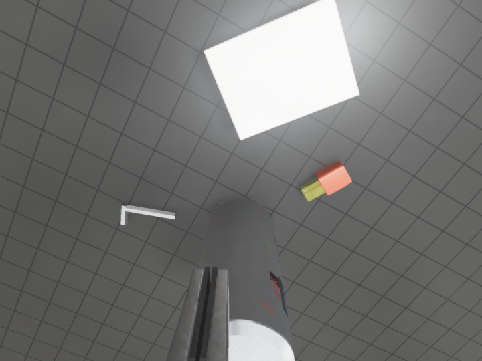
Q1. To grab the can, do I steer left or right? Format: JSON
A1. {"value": "right"}

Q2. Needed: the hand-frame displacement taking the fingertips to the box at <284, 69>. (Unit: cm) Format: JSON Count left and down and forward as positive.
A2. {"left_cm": -3.4, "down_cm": -5.8, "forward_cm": 12.1}

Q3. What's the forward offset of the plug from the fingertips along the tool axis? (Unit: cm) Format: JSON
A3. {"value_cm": 14.2}

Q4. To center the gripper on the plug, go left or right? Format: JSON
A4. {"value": "right"}

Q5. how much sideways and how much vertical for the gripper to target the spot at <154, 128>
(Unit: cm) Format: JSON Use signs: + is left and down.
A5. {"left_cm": 5.5, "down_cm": -1.3}

